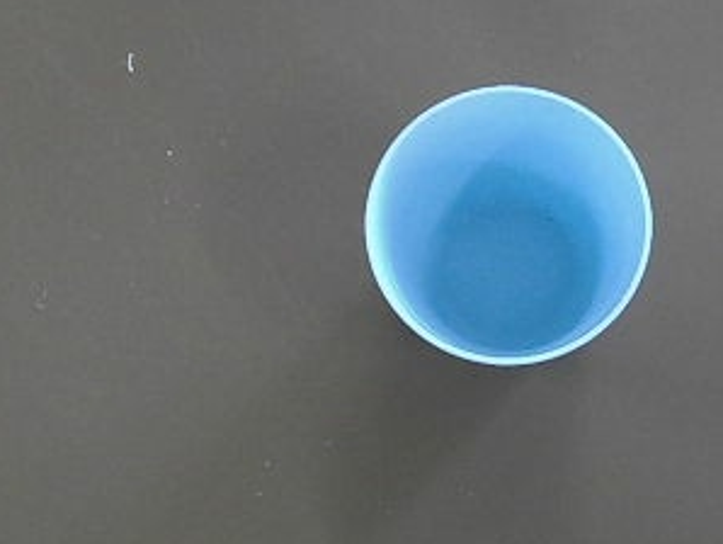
Prompt: Tell me the distance from the camera to the point at (585, 246). I need it in mm.
Response: 365 millimetres

Prompt: Tell me the distance from the camera to the point at (658, 154). I need it in mm.
Response: 382 millimetres

Prompt: Tell me the distance from the camera to the point at (6, 163). I need it in mm.
Response: 412 millimetres

Prompt: Tell me the distance from the camera to the point at (450, 156). I need it in mm.
Response: 338 millimetres

Prompt: Tell me the distance from the camera to the point at (665, 1). I need it in mm.
Response: 391 millimetres

Prompt: Tell me the distance from the camera to the point at (423, 265). I need it in mm.
Response: 372 millimetres

Prompt: What depth would a depth sensor at the camera report for the point at (423, 501), in mm?
Response: 371 millimetres

